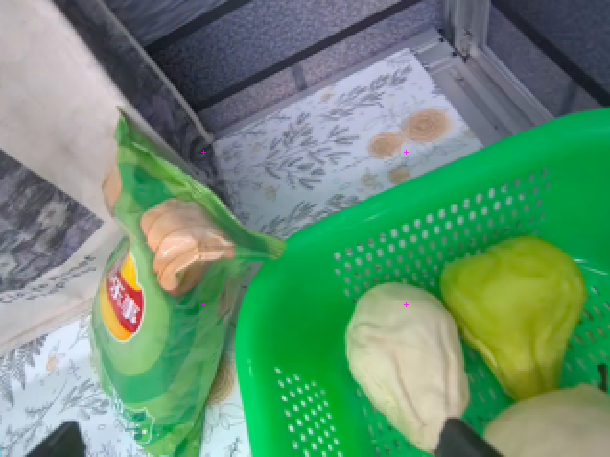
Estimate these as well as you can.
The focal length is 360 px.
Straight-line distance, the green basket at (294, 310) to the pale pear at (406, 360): 7 centimetres.
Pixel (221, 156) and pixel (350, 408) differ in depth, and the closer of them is pixel (350, 408).
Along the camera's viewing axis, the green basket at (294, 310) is 23 centimetres out.
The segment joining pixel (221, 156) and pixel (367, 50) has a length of 22 centimetres.
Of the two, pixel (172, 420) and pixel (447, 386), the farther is pixel (172, 420).
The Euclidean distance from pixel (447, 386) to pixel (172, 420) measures 18 centimetres.
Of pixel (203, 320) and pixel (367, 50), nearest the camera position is pixel (203, 320).
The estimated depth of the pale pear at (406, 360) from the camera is 21 centimetres.
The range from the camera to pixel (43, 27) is 21 centimetres.
